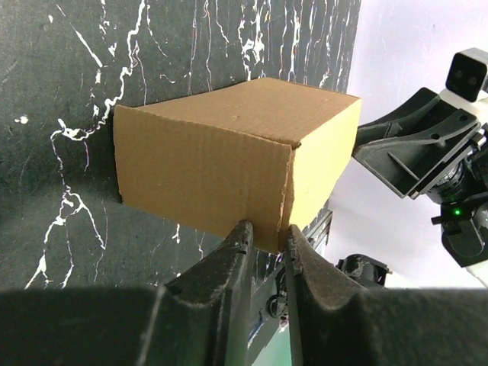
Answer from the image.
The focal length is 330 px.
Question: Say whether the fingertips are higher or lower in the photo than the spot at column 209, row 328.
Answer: higher

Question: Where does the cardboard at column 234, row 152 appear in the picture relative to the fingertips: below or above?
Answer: above

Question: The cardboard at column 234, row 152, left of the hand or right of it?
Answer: left

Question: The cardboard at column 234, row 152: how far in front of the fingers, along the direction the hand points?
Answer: 0.7 in

